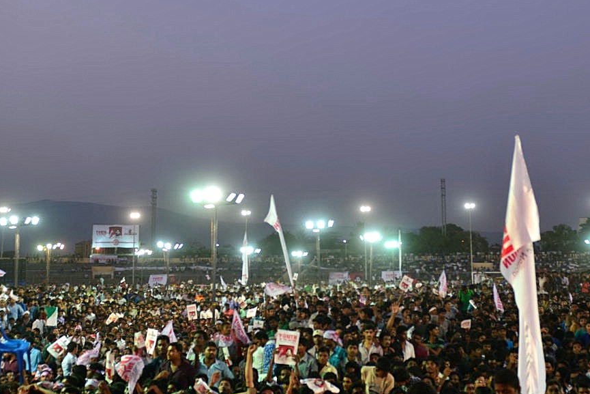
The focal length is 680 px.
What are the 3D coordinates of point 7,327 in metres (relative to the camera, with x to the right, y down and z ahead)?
(-9.17, 4.14, 22.88)

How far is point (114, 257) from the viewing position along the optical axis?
244 ft

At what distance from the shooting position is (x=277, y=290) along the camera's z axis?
92.4ft

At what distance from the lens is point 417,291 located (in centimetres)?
3746

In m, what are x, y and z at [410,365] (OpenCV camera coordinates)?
(1.84, 2.65, 10.92)

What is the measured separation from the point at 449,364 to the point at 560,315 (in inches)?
413

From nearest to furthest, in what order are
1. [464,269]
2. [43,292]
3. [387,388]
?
[387,388]
[43,292]
[464,269]

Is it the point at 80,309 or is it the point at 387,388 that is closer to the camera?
the point at 387,388

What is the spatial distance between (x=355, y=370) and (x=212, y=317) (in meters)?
13.0

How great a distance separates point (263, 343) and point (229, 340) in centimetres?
256

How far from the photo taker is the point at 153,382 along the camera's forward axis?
9.98 metres

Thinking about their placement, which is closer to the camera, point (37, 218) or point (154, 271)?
point (37, 218)

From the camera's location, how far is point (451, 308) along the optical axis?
2212cm

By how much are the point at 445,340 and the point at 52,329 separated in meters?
14.4

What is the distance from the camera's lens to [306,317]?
19244mm

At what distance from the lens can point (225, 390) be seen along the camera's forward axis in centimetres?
969

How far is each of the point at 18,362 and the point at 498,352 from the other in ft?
34.2

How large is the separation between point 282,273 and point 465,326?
45.5 metres

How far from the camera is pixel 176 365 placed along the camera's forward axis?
11.9 metres

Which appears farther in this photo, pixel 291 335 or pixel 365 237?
pixel 365 237

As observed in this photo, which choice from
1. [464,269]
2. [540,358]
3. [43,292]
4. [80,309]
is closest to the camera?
[540,358]

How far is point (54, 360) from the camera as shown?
664 inches

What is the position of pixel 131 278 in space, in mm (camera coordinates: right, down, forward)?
(-15035, 7524, 65201)
